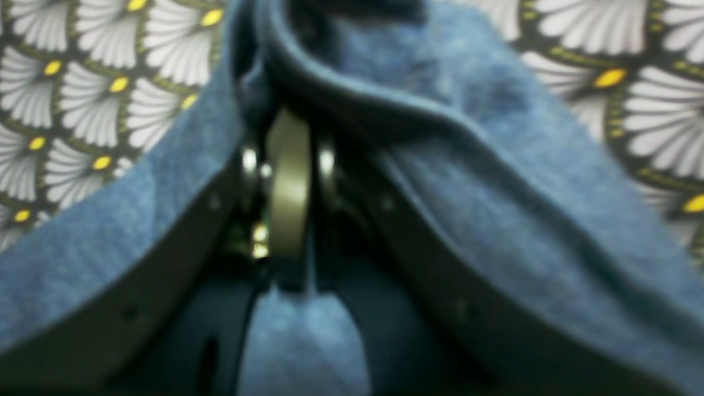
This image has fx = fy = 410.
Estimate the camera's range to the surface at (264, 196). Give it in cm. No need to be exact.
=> Looks like 9 centimeters.
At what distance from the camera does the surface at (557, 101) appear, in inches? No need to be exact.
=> 4 inches, roughly.
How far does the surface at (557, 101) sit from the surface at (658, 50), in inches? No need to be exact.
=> Around 1 inch, point to point.
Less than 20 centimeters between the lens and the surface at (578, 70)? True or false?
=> true
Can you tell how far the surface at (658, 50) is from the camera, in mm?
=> Depth: 111 millimeters.
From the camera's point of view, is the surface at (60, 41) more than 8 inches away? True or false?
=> false
